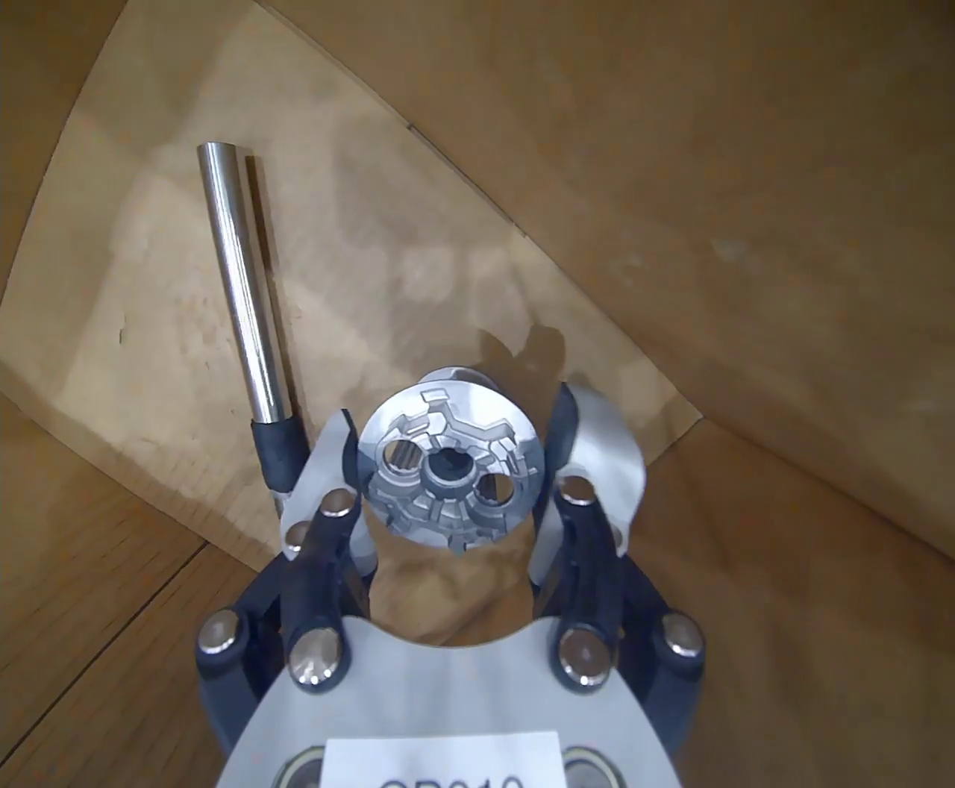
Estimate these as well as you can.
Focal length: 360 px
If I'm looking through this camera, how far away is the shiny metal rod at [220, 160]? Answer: 0.120 metres
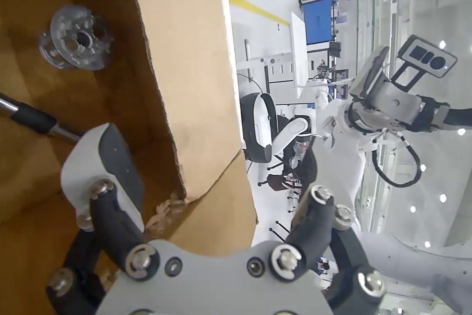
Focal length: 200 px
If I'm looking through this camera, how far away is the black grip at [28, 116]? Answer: 0.176 metres
